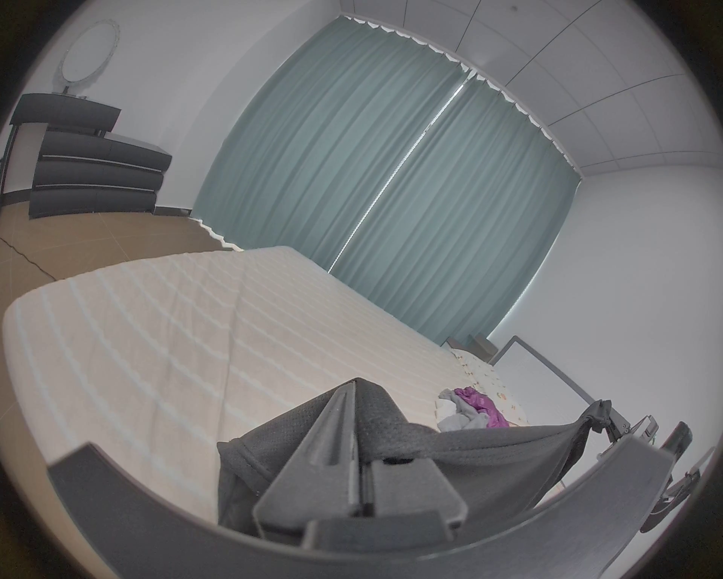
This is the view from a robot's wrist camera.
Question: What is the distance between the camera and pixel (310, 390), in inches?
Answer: Somewhere near 16.3 inches.

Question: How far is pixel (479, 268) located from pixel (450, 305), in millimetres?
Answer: Roughly 436 millimetres.

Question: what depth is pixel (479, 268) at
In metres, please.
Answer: Close to 1.601 metres.

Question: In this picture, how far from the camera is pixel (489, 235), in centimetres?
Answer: It's roughly 151.9 centimetres from the lens.

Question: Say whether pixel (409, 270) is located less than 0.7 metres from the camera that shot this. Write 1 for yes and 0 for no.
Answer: 0

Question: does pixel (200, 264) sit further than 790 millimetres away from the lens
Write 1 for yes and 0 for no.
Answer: 0

